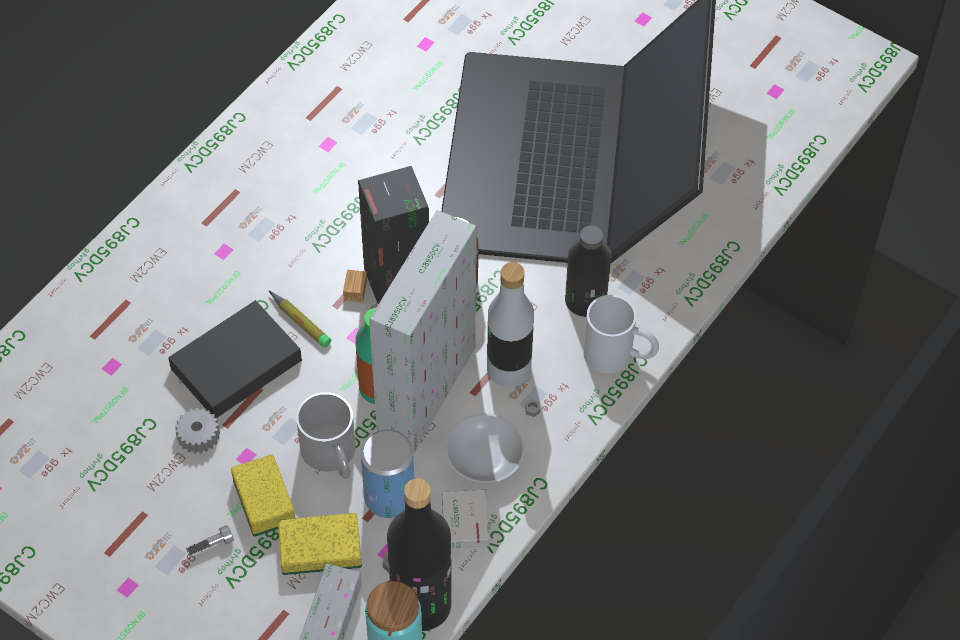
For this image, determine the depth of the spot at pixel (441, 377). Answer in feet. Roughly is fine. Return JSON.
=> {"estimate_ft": 9}
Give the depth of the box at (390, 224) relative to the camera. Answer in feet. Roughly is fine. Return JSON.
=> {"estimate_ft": 9}
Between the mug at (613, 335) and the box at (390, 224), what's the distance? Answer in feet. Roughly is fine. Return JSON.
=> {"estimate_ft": 1}
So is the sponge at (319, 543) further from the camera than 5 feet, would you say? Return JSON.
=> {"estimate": true}
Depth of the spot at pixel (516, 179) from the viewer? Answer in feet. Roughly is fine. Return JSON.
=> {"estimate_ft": 10}
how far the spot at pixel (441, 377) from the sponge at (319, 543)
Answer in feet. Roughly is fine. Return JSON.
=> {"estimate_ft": 1}
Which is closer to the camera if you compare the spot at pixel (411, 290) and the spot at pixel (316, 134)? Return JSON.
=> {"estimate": "spot at pixel (411, 290)"}
